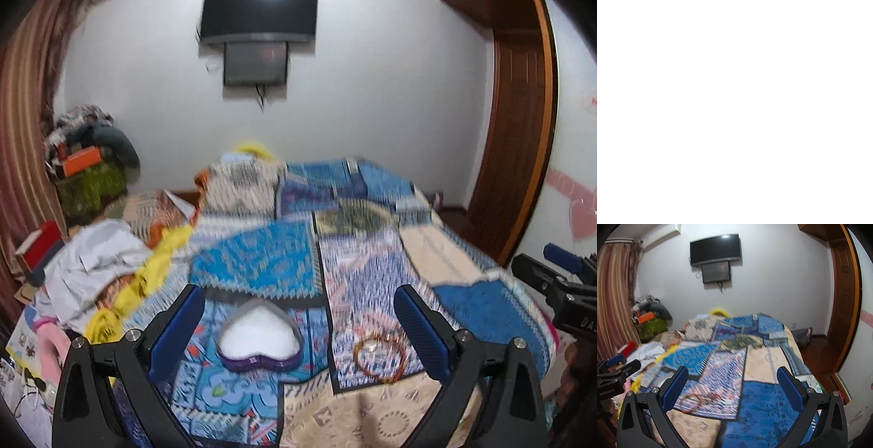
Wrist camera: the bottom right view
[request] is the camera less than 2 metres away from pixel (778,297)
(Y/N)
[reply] Y.
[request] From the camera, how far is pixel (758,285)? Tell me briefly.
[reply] Looks like 1.37 metres.
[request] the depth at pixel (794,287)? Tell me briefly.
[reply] Somewhere near 1.30 metres.
